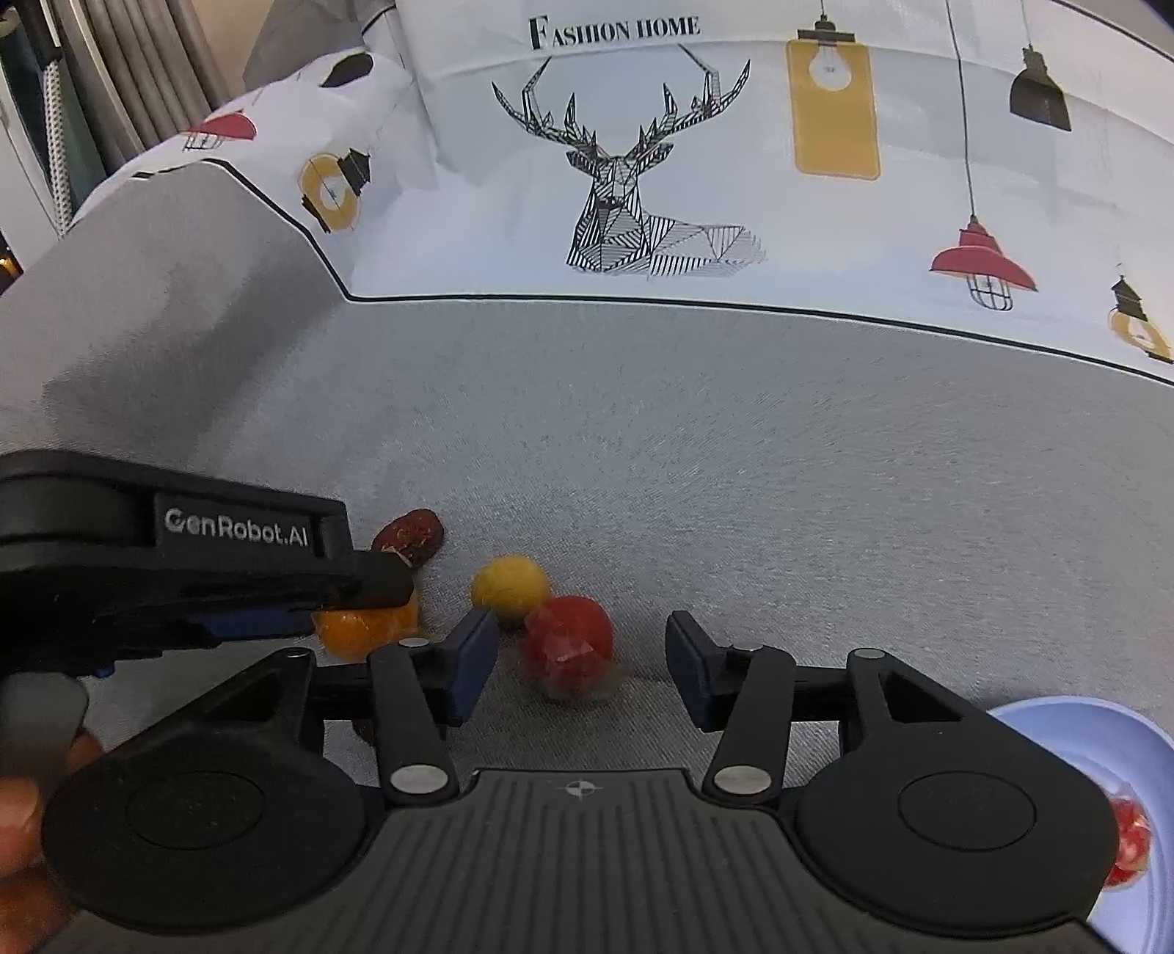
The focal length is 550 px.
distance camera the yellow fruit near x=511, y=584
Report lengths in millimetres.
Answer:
185
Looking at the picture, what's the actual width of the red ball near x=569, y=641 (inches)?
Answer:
1.2
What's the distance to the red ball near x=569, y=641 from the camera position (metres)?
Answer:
0.166
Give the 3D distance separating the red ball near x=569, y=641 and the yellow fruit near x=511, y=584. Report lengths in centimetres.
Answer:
3.1
